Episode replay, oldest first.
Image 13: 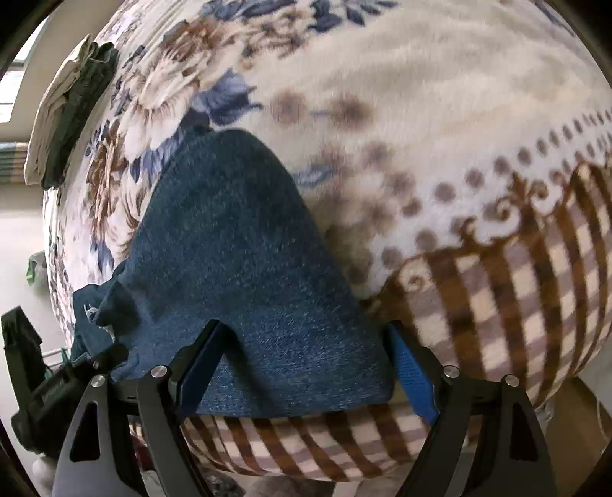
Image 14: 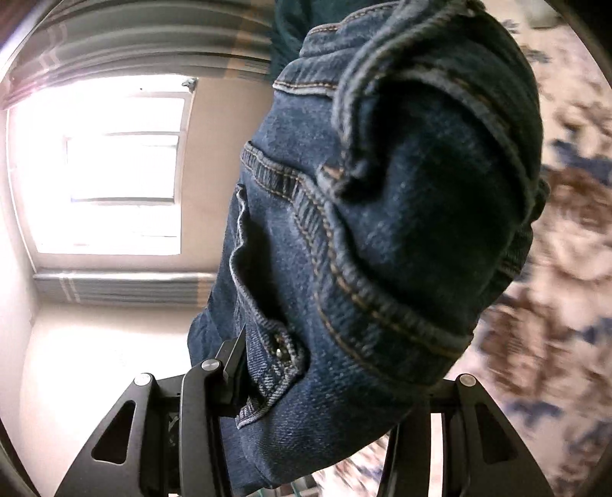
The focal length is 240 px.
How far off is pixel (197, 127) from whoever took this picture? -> 49.0 inches.
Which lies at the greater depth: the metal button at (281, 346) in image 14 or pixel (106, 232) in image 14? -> Pixel (106, 232) in image 14.
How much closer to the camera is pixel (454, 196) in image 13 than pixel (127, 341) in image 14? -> 61.6 inches.
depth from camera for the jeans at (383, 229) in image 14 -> 2.0 inches.
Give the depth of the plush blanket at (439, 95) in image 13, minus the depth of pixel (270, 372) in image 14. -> 0.8 inches.
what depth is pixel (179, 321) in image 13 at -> 5.5 inches.
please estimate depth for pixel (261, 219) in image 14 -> 3.6 inches.
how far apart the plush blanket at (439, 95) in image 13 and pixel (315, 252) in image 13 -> 4.6 inches.
